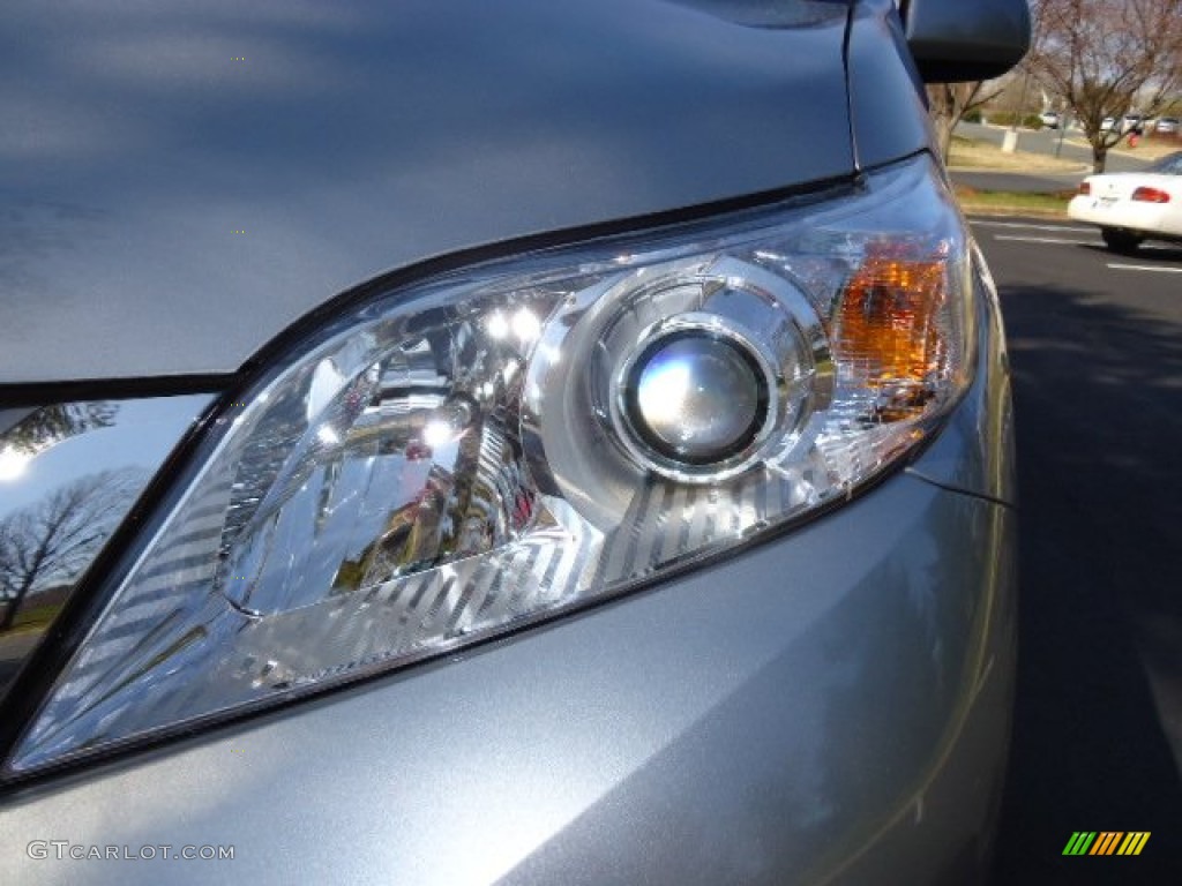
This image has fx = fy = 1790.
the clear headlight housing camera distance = 99 centimeters
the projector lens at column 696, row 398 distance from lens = 99 centimeters
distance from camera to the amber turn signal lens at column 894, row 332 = 102 centimeters
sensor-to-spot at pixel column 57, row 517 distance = 93 centimeters
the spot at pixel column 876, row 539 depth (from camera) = 97 centimeters
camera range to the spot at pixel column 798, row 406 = 100 centimeters
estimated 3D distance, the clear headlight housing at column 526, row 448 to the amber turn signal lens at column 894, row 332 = 22 centimeters
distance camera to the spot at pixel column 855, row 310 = 101 centimeters
